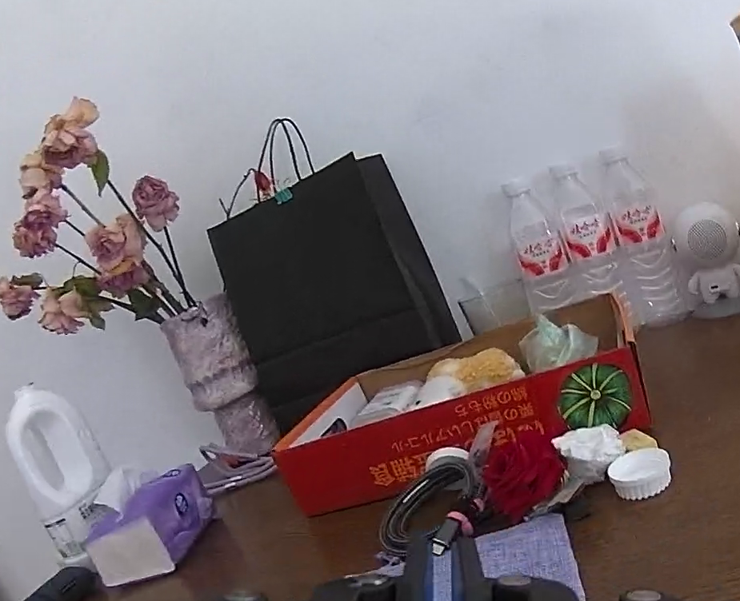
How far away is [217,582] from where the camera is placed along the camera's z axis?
46.1 cm

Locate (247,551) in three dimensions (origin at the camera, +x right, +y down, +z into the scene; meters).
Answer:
(-0.117, 0.225, 0.505)

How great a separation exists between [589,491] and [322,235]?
1.528ft

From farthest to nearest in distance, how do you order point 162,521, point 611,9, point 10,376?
point 10,376 > point 611,9 > point 162,521

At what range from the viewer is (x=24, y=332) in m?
1.14

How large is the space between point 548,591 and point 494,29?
0.75 meters

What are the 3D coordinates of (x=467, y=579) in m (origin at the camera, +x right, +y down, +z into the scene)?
(0.018, 0.051, 0.100)

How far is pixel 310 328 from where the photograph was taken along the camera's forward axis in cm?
75.7

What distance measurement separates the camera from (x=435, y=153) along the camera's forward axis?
0.76 m

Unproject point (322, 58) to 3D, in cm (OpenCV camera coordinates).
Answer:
(-7.4, -34.4, 79.3)

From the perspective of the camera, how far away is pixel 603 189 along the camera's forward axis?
0.67 metres

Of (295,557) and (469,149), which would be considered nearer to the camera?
(295,557)

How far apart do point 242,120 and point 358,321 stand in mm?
371

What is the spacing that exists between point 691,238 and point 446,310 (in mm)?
326

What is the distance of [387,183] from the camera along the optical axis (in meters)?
0.75

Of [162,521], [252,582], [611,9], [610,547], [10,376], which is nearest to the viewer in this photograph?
[610,547]

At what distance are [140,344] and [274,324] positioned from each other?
1.217 ft

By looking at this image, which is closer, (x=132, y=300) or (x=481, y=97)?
(x=481, y=97)

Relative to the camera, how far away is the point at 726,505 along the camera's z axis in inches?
10.83

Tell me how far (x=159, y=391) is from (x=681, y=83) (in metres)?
0.95

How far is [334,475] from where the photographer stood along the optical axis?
0.50 metres

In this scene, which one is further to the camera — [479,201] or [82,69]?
[82,69]

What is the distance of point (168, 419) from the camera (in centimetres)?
102.5
